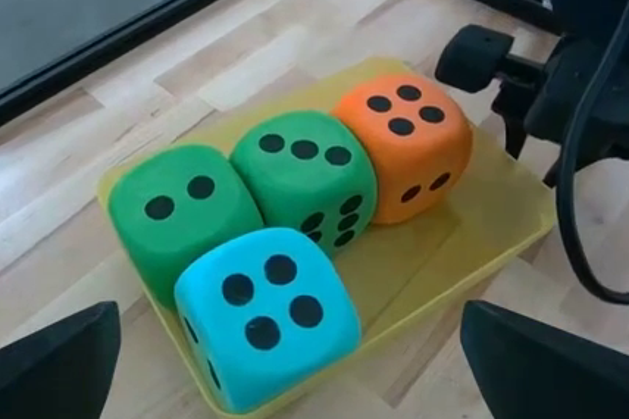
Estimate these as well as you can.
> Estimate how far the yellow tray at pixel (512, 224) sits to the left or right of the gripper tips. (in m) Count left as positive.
-0.191
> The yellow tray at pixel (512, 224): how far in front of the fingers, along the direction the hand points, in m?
0.252
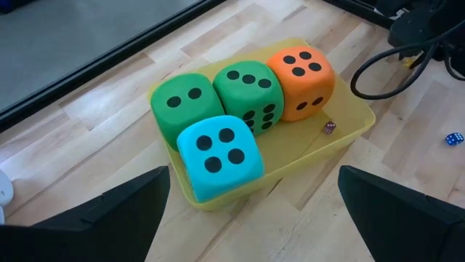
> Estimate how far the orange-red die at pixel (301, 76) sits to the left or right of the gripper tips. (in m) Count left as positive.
-0.077
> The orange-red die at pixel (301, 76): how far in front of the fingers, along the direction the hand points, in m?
0.217
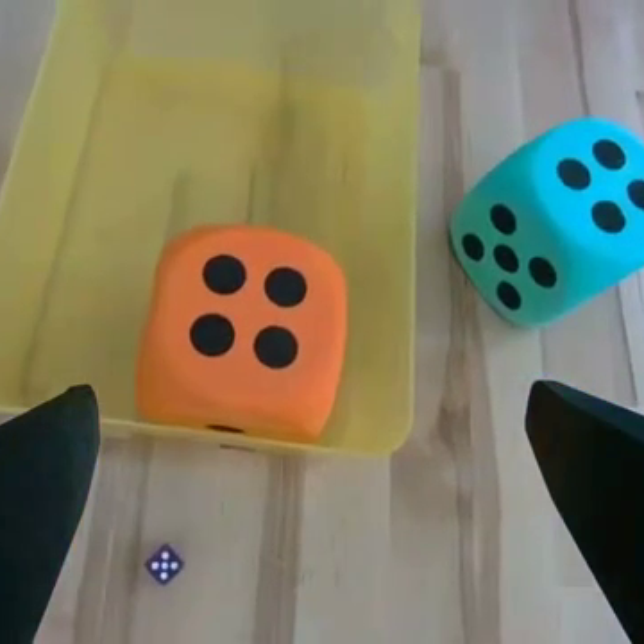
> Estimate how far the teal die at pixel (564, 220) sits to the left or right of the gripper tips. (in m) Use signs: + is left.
-0.126
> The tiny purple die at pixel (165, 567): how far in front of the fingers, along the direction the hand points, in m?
0.114
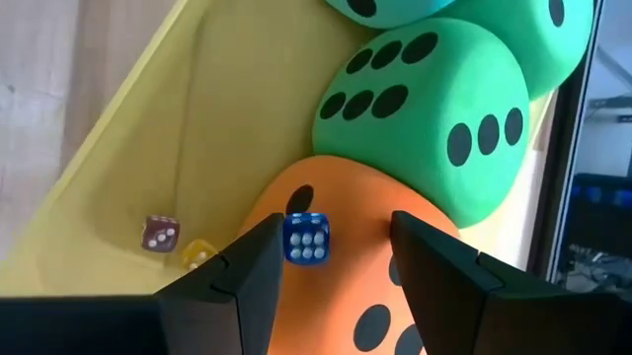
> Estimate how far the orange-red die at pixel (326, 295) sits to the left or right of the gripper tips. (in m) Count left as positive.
0.006
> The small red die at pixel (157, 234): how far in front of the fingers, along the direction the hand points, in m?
0.030
